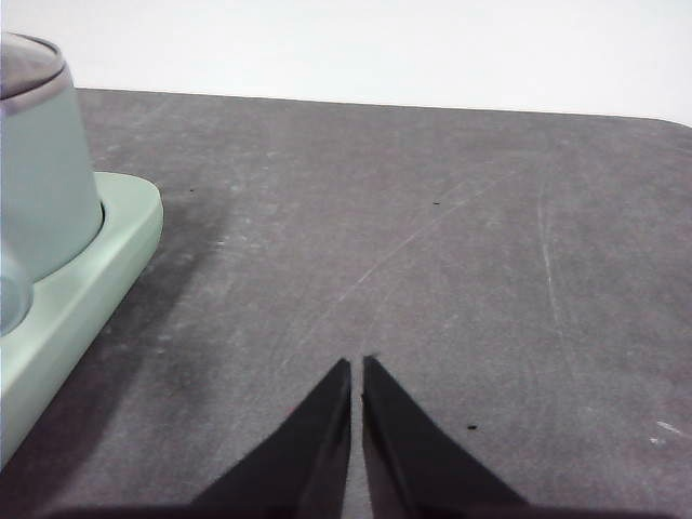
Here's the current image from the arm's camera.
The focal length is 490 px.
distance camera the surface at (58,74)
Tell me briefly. Along the camera's viewing axis, the surface at (58,74) is 0.237 metres out.
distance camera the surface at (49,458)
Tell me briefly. Along the camera's viewing axis, the surface at (49,458) is 0.222 metres out.
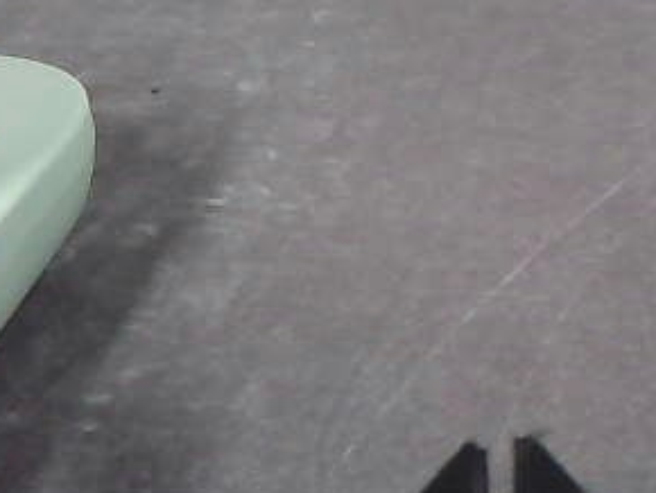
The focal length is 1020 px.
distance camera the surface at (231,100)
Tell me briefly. Along the camera's viewing axis, the surface at (231,100) is 0.455 metres out.
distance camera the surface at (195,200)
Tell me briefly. Along the camera's viewing axis, the surface at (195,200) is 0.391 metres out.
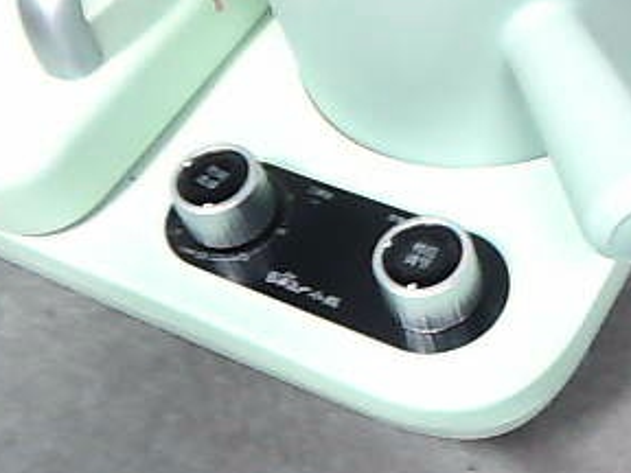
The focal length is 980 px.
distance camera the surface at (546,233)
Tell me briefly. Along the camera's viewing axis, the surface at (546,233) is 0.327 metres out.
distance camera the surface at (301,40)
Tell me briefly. Along the camera's viewing axis, the surface at (301,40) is 0.356 metres out.
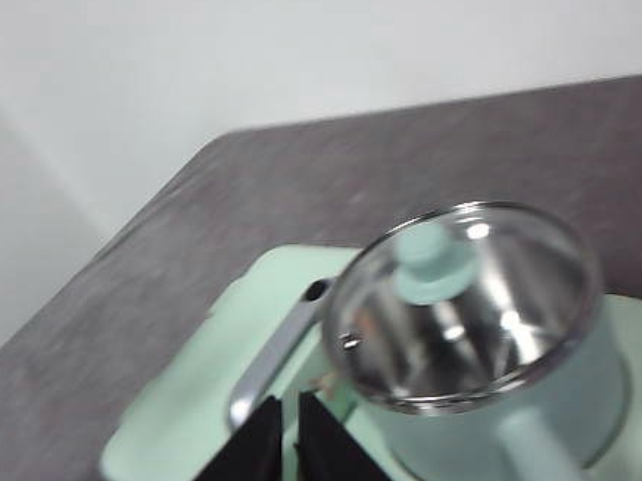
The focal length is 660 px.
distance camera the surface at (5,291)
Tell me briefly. Along the camera's viewing axis, the surface at (5,291) is 1.474 metres out.
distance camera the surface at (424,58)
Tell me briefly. Along the camera's viewing axis, the surface at (424,58) is 0.861 metres out.
